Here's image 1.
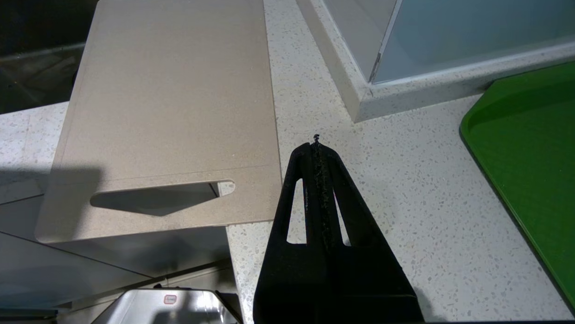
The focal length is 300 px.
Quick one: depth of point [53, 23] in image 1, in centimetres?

65.0

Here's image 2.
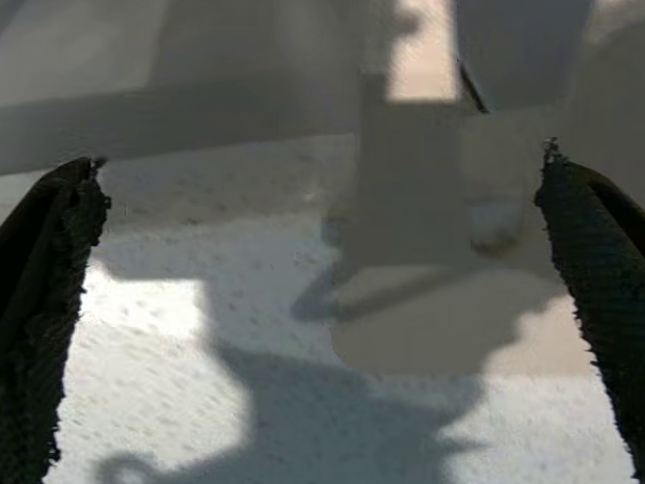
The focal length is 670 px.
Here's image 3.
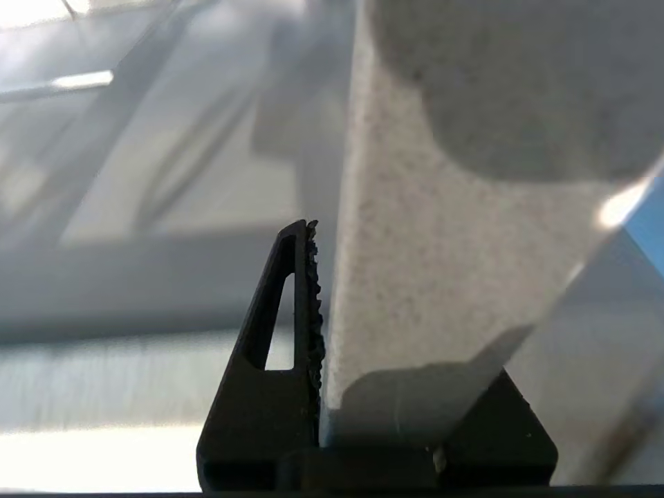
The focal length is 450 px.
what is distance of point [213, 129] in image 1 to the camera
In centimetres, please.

35.5

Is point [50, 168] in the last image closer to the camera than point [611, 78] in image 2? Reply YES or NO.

NO

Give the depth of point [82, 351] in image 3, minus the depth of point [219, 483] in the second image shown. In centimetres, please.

-8.2

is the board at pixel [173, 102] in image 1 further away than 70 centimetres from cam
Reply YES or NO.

NO

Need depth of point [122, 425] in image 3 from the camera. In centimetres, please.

14.6

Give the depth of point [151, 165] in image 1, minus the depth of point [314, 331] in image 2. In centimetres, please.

12.9

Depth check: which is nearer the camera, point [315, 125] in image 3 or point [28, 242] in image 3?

point [28, 242] in image 3

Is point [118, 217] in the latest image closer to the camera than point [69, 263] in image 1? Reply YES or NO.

YES

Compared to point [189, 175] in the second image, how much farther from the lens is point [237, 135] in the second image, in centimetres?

6.5

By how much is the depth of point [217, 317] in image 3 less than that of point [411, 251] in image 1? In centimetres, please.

6.8

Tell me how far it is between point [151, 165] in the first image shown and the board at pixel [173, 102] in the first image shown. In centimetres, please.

9.1

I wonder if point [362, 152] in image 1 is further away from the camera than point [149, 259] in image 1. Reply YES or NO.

NO

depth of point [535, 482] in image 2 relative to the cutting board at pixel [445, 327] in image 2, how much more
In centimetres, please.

7.0

